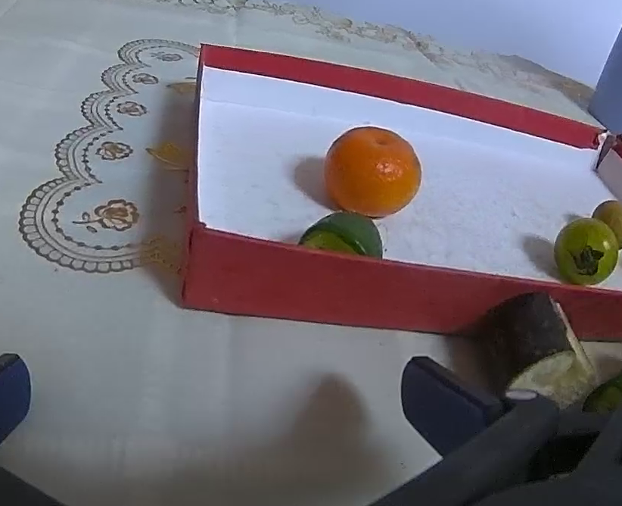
- Is it the surface at [562, 185] or the surface at [201, 352] that's farther from the camera?
a. the surface at [201, 352]
b. the surface at [562, 185]
- b.
- Give me the depth of the surface at [548, 137].
a. 38 centimeters
b. 18 centimeters
- a.
- Compute the depth of the surface at [313, 95] in camera coordinates.
a. 15 centimeters
b. 33 centimeters
c. 22 centimeters
- b.
- Compute the depth of the surface at [540, 43] in camera coordinates.
a. 108 centimeters
b. 25 centimeters
c. 52 centimeters
- a.
- Depth to the surface at [396, 371], please.
a. 27 centimeters
b. 13 centimeters
c. 19 centimeters
- c.
- The surface at [217, 396] is how far from the camera?
a. 7 centimeters
b. 16 centimeters
- b.
